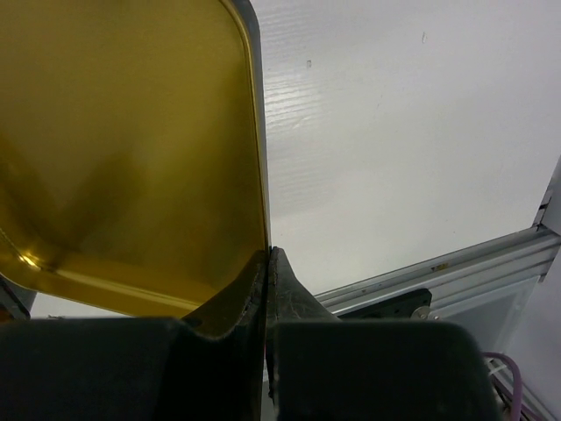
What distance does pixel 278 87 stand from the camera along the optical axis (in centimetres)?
24.7

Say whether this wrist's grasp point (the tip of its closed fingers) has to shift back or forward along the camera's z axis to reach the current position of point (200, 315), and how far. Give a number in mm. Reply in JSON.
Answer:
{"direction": "back", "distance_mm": 69}

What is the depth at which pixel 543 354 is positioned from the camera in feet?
1.714

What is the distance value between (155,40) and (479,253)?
1.442 feet

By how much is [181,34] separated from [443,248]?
14.65 inches

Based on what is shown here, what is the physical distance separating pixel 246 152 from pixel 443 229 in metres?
0.309

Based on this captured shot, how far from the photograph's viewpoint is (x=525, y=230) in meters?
0.443

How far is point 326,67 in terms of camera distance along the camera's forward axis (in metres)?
0.250

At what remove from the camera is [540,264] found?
1.569 ft

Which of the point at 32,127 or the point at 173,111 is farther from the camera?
the point at 32,127

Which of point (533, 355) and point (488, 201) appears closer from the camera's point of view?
point (488, 201)

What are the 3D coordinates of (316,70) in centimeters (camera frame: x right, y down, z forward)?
(2.5, -10.3, 24.9)

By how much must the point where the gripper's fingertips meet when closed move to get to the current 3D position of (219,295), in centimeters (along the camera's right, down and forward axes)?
(-1.2, 0.3, -5.5)

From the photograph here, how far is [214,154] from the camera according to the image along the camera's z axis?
0.155m

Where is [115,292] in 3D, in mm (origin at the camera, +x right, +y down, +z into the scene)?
(-98, 47, 202)

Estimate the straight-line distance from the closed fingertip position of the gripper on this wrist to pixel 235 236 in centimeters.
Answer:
2.9

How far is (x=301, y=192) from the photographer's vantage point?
30.2cm

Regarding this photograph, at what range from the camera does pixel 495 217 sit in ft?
1.320

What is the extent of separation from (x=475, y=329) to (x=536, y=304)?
9.6cm

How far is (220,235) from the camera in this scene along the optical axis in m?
0.174

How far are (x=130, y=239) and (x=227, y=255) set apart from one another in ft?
0.199

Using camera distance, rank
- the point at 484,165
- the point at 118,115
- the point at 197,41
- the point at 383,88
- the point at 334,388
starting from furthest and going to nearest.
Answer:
the point at 484,165, the point at 383,88, the point at 118,115, the point at 197,41, the point at 334,388

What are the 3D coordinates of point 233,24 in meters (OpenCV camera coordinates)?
(-0.018, -0.070, 0.127)

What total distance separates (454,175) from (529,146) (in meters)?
0.092

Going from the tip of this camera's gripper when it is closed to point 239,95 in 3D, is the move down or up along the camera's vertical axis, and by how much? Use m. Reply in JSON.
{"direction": "up", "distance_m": 0.067}

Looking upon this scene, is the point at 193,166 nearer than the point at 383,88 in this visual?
Yes

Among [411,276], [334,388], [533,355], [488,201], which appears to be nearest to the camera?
[334,388]
